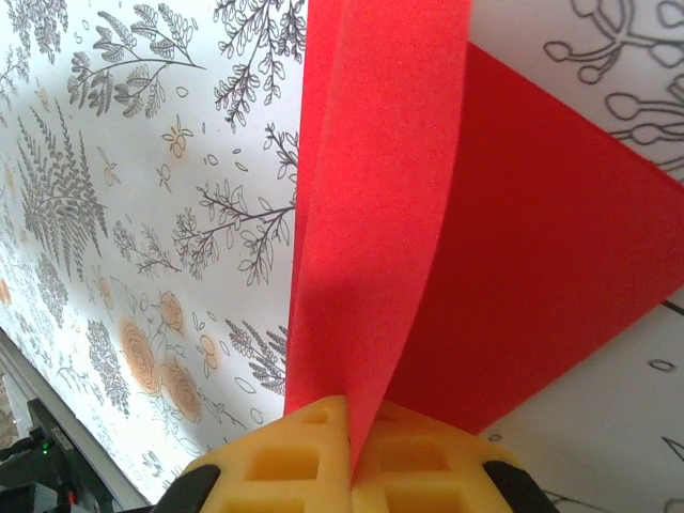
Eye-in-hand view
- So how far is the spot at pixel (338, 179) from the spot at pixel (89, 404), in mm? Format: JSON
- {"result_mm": 321}
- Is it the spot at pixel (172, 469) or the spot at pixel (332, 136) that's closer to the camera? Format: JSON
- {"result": "spot at pixel (332, 136)"}
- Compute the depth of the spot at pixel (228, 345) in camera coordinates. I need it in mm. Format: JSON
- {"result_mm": 145}
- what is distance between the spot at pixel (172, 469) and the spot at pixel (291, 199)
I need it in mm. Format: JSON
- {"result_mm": 185}
